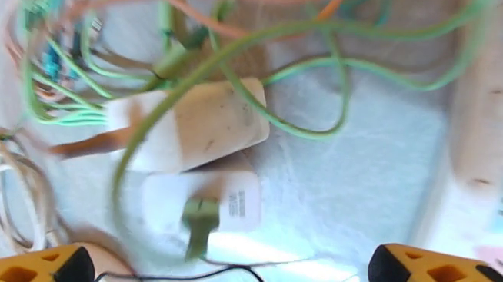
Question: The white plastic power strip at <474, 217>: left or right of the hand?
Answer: right

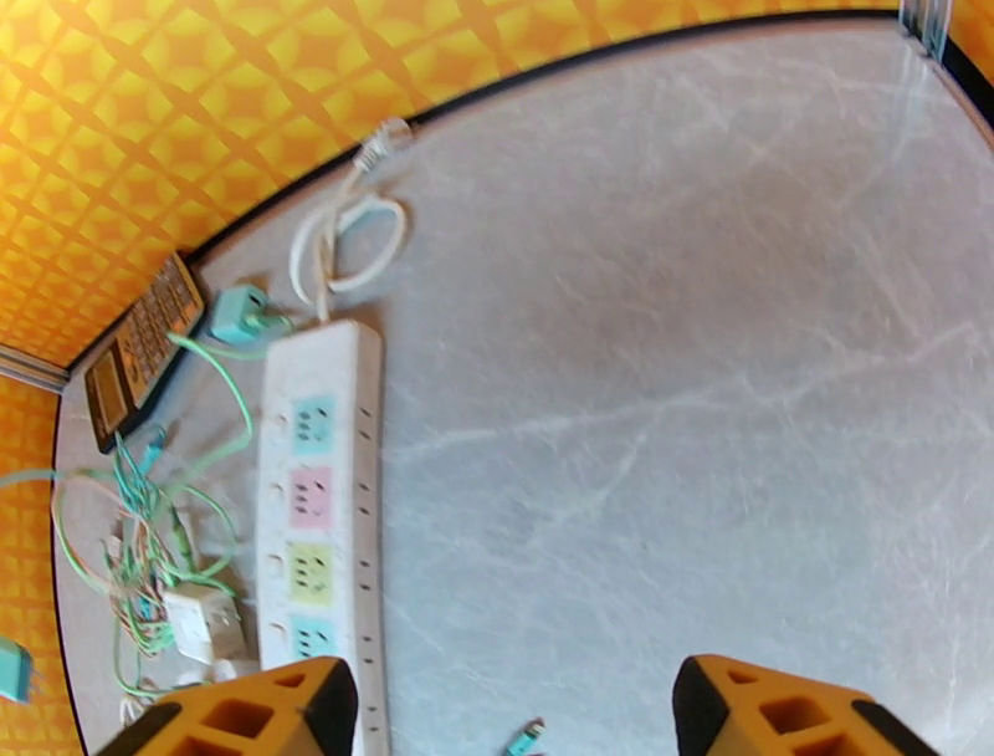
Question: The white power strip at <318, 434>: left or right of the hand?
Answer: left

